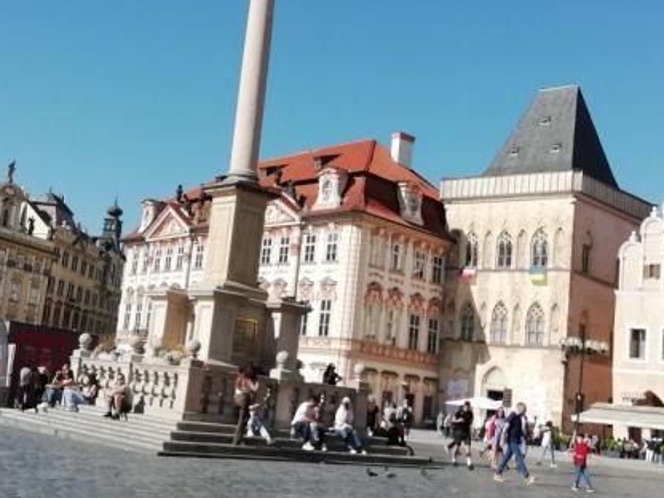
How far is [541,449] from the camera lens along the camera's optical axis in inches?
1671

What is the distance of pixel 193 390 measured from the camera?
66.6 ft

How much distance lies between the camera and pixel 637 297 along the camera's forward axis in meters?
50.8

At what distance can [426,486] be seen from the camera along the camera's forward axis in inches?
715

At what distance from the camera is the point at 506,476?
2376cm

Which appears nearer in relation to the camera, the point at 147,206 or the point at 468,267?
the point at 468,267

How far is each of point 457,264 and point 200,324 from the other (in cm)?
3904

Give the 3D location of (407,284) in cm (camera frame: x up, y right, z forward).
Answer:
(-211, 448, 5675)

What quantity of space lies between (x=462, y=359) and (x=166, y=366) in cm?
3758

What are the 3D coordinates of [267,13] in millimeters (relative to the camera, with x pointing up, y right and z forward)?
(5698, -1563, 23091)

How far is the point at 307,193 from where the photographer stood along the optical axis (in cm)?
5927

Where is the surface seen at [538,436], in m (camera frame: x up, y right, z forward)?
(-9.46, 10.44, 48.80)

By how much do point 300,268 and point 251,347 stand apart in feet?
111

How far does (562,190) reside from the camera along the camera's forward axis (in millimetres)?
54812

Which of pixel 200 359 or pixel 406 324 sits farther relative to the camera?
pixel 406 324

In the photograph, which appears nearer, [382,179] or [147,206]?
[382,179]

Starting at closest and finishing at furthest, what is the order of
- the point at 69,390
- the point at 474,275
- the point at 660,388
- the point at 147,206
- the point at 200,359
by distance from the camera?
the point at 200,359
the point at 69,390
the point at 660,388
the point at 474,275
the point at 147,206

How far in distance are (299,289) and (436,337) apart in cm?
888

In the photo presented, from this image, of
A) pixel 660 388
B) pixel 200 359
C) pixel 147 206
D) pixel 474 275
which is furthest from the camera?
pixel 147 206

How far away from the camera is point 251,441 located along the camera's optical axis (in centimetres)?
2037

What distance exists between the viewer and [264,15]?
23061 millimetres

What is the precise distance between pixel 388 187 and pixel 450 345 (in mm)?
10198

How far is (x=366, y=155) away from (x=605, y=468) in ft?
99.4
